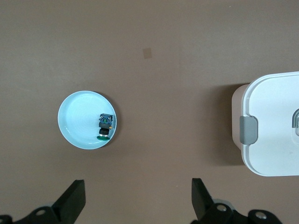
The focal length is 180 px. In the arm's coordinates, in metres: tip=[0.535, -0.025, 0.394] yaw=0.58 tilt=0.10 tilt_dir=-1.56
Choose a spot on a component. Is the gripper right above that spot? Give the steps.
Component: pixel (106, 126)
Going straight down, the gripper lands at: (154, 111)
Error right in the image: about -0.146 m
Error up in the image: about -0.038 m
Image right, in the arm's axes = (cos(yaw), sin(yaw)) = (cos(0.58), sin(0.58)) = (0.836, 0.548)
Image up, in the arm's axes = (-sin(yaw), cos(yaw)) = (-0.548, 0.836)
Move = error right * image right + error up * image up = -0.146 * (0.836, 0.548) + (-0.038) * (-0.548, 0.836) = (-0.101, -0.112) m
Target = tip + move = (0.535, -0.025) + (-0.101, -0.112) = (0.434, -0.137) m
Distance to move = sqrt((-0.101)^2 + (-0.112)^2) = 0.151 m
Lined up (within 0.02 m)? 0.151 >= 0.02, so no
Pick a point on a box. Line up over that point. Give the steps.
Box: pixel (275, 126)
Going straight down, the gripper lands at: (154, 111)
Error right in the image: about 0.282 m
Error up in the image: about -0.014 m
Image right, in the arm's axes = (cos(yaw), sin(yaw)) = (cos(0.58), sin(0.58)) = (0.836, 0.548)
Image up, in the arm's axes = (-sin(yaw), cos(yaw)) = (-0.548, 0.836)
Move = error right * image right + error up * image up = 0.282 * (0.836, 0.548) + (-0.014) * (-0.548, 0.836) = (0.243, 0.143) m
Target = tip + move = (0.535, -0.025) + (0.243, 0.143) = (0.778, 0.118) m
Distance to move = sqrt(0.243^2 + 0.143^2) = 0.282 m
Lined up before the move (within 0.02 m)? 0.282 >= 0.02, so no
